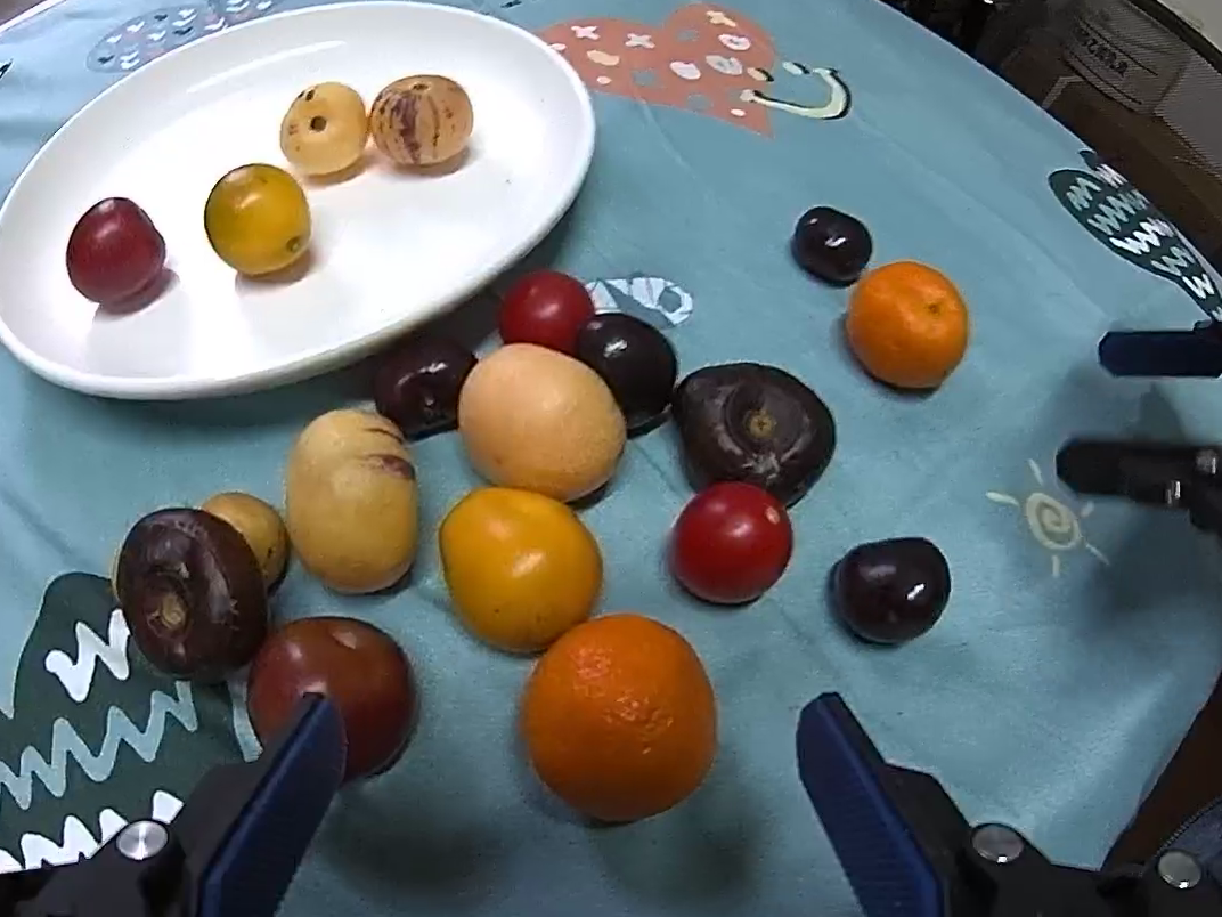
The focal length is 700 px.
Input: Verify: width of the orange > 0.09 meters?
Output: No
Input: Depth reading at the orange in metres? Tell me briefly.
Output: Looking through the camera, the orange is about 0.136 meters away.
